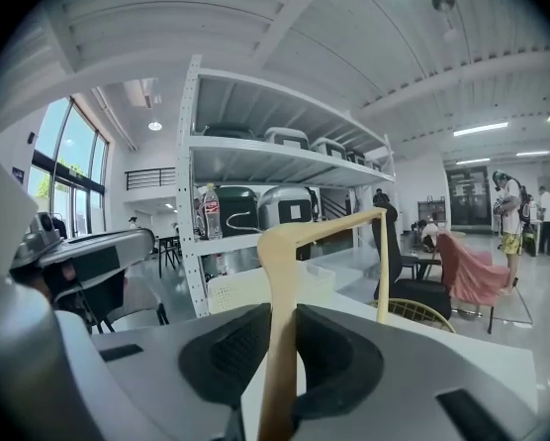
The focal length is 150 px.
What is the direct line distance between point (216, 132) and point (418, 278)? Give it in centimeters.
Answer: That's roughly 185.8 centimeters.
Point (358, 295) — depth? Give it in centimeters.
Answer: Point (358, 295) sits about 95.4 centimeters away.
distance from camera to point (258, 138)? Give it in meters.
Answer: That's 1.239 meters.
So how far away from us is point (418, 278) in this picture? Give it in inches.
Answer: That's 35.9 inches.
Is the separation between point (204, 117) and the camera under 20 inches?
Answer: no
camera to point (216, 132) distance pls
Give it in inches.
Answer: Roughly 28.6 inches.
